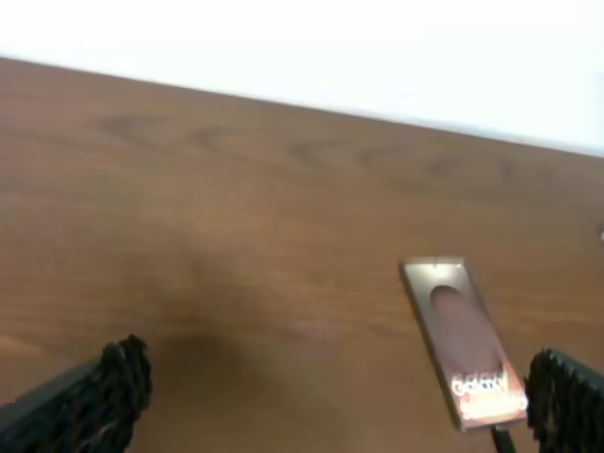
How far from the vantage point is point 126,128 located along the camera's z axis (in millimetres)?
450

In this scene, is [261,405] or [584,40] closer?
[261,405]

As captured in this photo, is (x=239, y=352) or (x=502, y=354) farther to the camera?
(x=502, y=354)

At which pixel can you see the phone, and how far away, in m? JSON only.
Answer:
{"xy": [463, 340], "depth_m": 0.355}

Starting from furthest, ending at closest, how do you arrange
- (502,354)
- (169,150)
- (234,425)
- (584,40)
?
(584,40)
(169,150)
(502,354)
(234,425)

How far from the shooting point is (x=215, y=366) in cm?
30.4

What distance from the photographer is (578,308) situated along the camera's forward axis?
43.7 centimetres

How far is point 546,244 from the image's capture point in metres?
0.502

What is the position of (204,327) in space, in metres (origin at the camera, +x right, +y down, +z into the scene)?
(-0.074, 0.078, 0.322)

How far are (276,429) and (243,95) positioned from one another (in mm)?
422

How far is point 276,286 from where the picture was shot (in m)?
0.363

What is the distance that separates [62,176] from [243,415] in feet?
0.875

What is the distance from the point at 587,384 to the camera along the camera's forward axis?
0.072m

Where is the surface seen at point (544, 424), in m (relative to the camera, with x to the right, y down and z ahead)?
(0.054, 0.045, 0.086)

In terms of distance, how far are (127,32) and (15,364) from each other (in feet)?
1.224

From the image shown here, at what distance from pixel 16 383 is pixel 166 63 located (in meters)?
0.385

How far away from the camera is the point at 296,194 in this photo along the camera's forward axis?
17.52 inches

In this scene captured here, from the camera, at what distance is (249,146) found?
48.0cm
